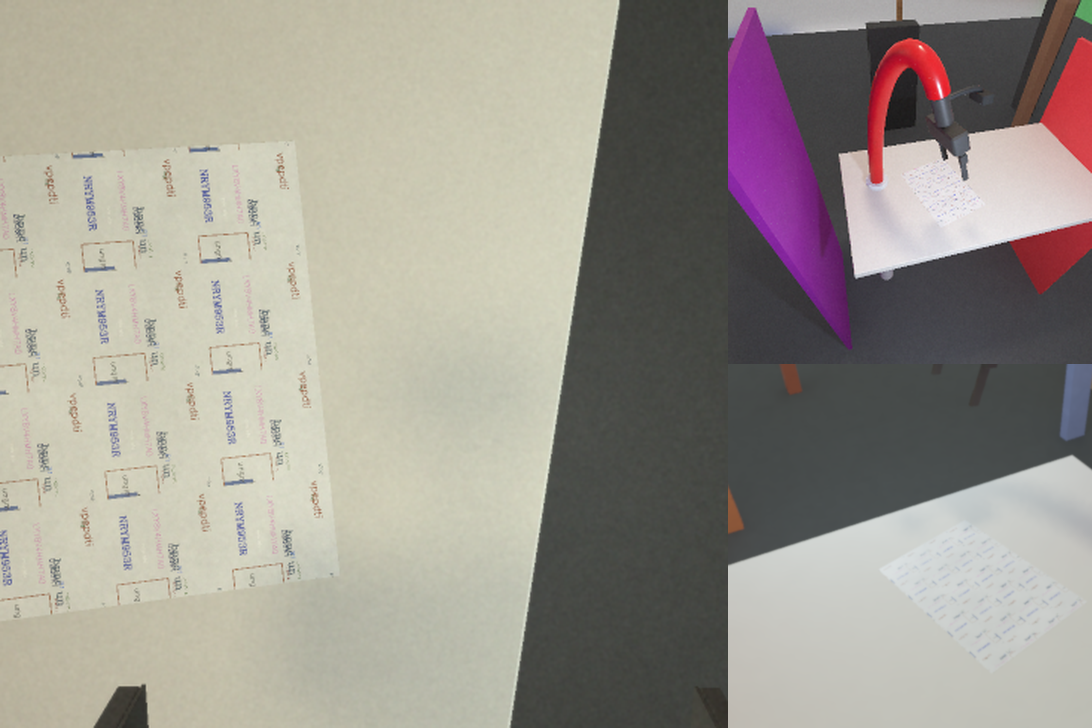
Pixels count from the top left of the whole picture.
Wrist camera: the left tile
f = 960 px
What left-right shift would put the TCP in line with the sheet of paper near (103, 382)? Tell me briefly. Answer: Around 14.7 cm left.
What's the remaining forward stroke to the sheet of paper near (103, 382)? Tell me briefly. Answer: The sheet of paper near (103, 382) is 27.1 cm ahead.
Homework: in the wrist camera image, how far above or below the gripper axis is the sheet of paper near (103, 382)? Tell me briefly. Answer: That's 0.9 cm up, gripper frame.
